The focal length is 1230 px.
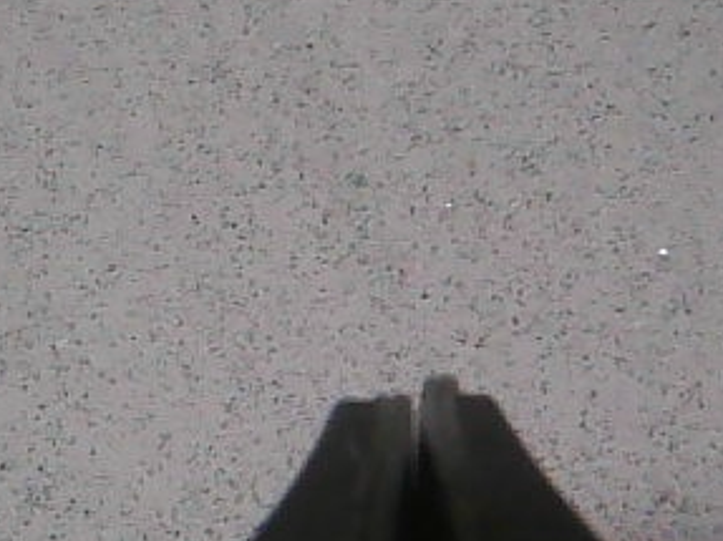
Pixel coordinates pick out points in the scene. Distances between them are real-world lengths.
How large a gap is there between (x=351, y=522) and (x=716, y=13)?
0.378m

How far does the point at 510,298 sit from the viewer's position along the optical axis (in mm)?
405

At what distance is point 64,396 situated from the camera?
43.8 centimetres

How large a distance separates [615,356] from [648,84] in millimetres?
104

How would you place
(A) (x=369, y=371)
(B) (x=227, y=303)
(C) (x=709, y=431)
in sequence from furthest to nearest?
1. (B) (x=227, y=303)
2. (A) (x=369, y=371)
3. (C) (x=709, y=431)

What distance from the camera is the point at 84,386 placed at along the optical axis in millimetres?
437

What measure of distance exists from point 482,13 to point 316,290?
0.414 feet

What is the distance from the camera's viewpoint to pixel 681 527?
0.356 meters

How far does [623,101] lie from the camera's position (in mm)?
427

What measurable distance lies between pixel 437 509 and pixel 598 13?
0.370 meters

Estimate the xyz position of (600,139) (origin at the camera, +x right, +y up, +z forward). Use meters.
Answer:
(0.083, 0.045, 0.423)

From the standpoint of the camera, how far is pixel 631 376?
381 millimetres

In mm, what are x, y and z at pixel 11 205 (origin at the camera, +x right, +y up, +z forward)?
(-135, 26, 484)

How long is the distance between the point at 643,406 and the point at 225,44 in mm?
225

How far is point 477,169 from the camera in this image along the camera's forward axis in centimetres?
43.2

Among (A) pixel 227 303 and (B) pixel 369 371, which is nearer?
(B) pixel 369 371

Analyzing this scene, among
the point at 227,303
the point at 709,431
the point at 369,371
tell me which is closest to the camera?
the point at 709,431

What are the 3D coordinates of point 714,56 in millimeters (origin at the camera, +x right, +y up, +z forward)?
(123, 75, 425)

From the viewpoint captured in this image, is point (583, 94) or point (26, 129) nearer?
point (583, 94)

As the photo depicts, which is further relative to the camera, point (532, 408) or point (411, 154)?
point (411, 154)

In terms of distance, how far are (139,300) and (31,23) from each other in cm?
15.5

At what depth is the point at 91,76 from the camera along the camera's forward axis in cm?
50.4

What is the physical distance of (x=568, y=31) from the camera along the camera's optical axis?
0.448 metres
